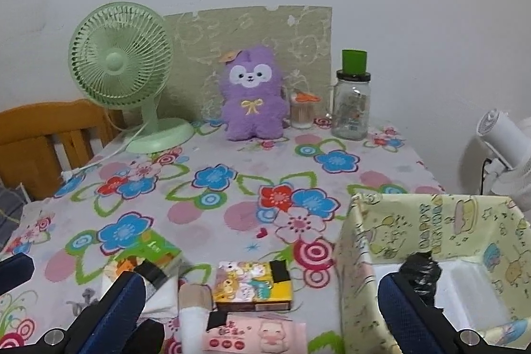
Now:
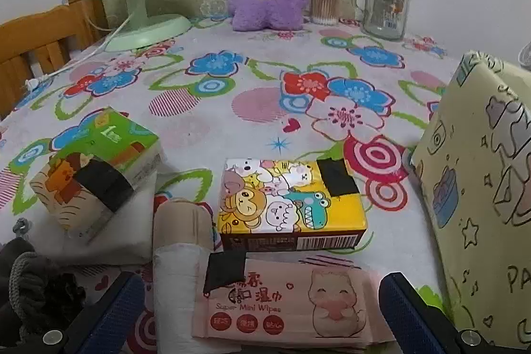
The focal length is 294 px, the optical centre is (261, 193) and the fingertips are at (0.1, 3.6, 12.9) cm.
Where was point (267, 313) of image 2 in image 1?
[237, 340]
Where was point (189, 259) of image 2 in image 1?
[198, 314]
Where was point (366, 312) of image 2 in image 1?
[289, 342]
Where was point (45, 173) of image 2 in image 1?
[115, 266]
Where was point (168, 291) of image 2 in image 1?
[188, 330]
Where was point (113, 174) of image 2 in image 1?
[157, 270]
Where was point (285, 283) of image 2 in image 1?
[247, 326]
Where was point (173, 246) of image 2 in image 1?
[190, 308]
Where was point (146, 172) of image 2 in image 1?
[174, 268]
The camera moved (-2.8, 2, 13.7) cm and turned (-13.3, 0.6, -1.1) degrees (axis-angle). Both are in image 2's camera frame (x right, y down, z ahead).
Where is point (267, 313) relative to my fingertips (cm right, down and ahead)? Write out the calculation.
Match in image 1: (237, 340)
Lens distortion: too large to triangulate
Depth ≈ 11.6 cm
Right of the camera ≈ 0.3 cm
Down from the camera ≈ 5.1 cm
Offset = (right, down, depth) − fingertips = (0.3, 5.1, 11.6) − (0.1, 3.6, 12.9) = (0.2, 1.5, -1.3) cm
Between the fingers? maybe
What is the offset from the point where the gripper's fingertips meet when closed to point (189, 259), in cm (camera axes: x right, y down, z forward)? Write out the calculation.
Match in image 1: (198, 314)
Lens distortion: too large to triangulate
Depth ≈ 13.6 cm
Right of the camera ≈ -3.5 cm
Down from the camera ≈ 3.2 cm
Offset = (right, down, depth) − fingertips = (-3.5, 3.2, 13.6) − (0.1, 3.6, 12.9) = (-3.6, -0.4, 0.7) cm
Between the fingers? maybe
